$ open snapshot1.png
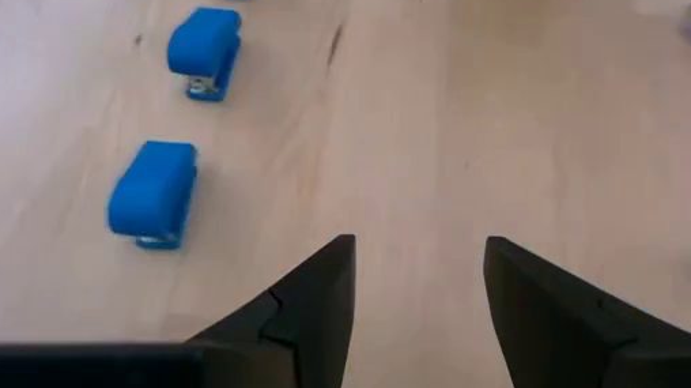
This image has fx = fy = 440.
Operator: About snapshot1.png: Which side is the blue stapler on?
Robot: left
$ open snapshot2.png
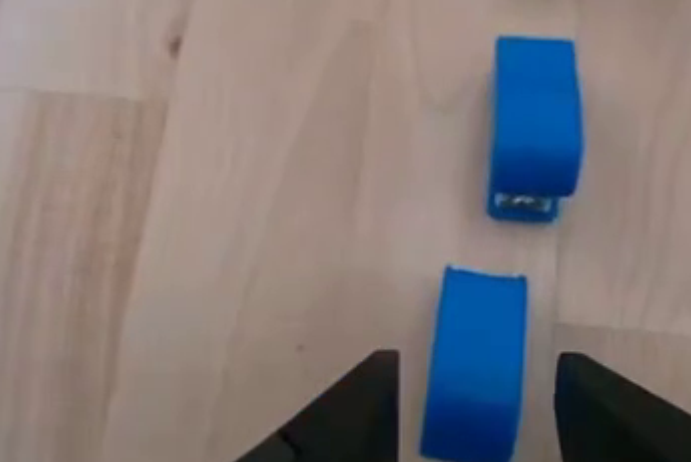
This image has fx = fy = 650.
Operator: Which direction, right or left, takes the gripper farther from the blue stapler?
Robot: left
